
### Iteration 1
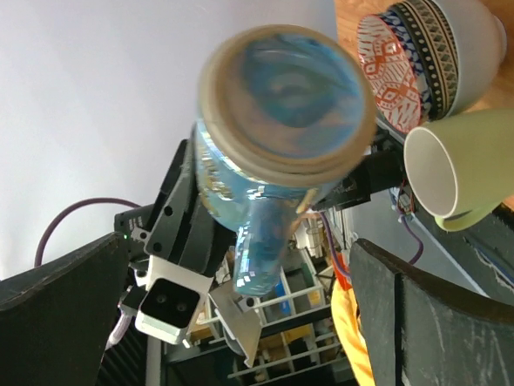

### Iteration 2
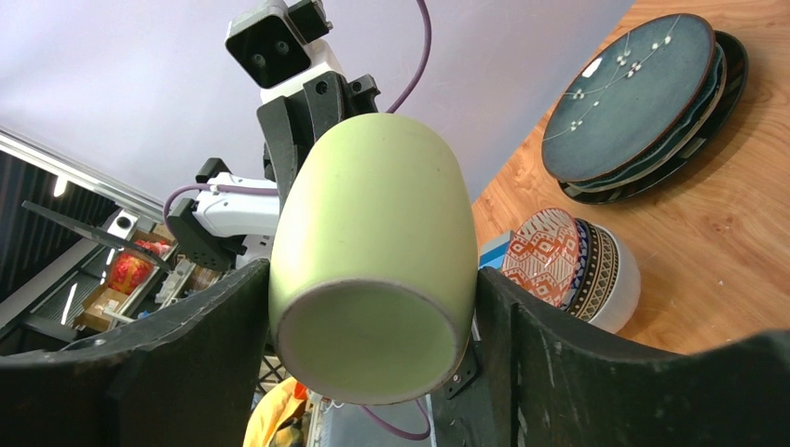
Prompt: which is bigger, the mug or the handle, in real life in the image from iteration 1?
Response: the mug

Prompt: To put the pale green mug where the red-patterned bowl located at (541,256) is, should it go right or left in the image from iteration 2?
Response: right

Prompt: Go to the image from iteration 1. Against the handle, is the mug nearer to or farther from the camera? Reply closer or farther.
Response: farther

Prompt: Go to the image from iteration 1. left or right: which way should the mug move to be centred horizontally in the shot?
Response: left

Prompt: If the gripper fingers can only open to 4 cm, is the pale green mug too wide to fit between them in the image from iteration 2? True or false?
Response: true

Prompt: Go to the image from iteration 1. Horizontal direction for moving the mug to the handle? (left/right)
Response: left

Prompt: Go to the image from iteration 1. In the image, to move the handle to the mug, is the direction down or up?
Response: up

